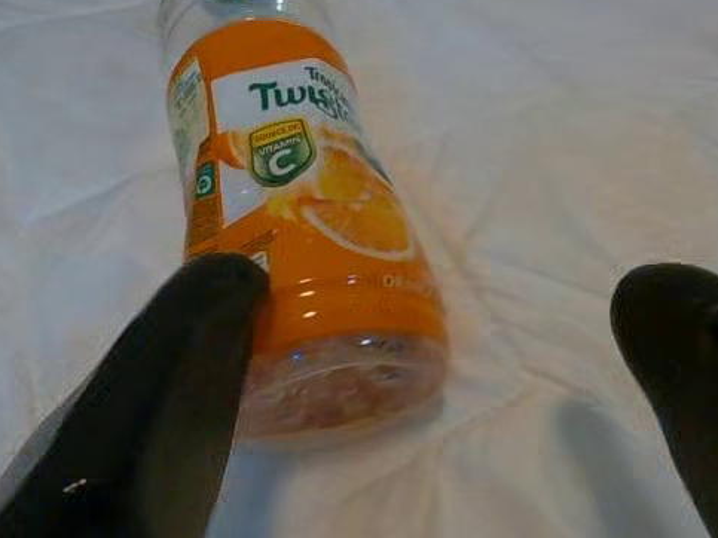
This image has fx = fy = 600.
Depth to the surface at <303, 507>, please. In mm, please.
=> Around 121 mm.
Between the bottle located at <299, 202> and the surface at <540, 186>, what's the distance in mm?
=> Roughly 85 mm.
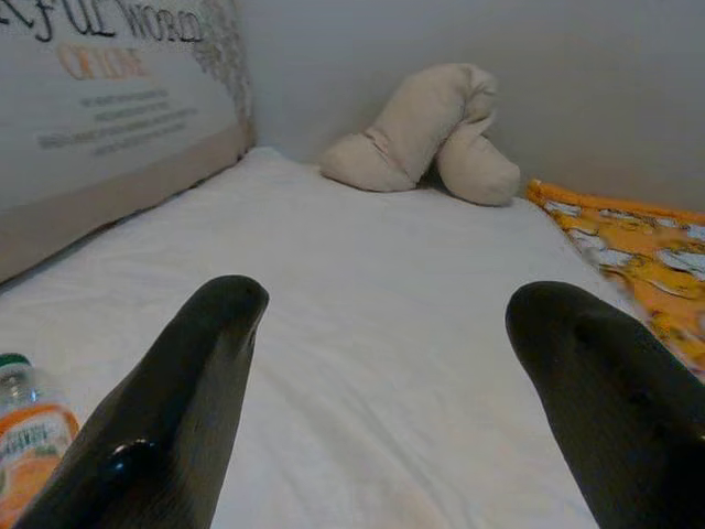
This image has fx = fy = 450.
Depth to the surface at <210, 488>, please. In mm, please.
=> Around 75 mm.
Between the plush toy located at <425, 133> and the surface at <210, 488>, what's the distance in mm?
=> Roughly 991 mm.
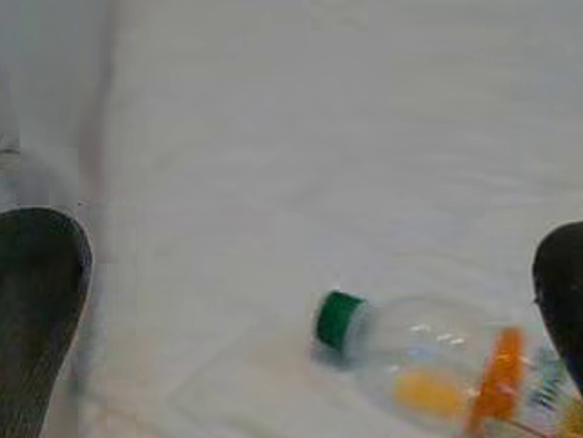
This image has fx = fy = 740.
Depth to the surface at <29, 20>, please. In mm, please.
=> Around 369 mm.
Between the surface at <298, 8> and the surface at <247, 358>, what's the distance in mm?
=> Roughly 598 mm.
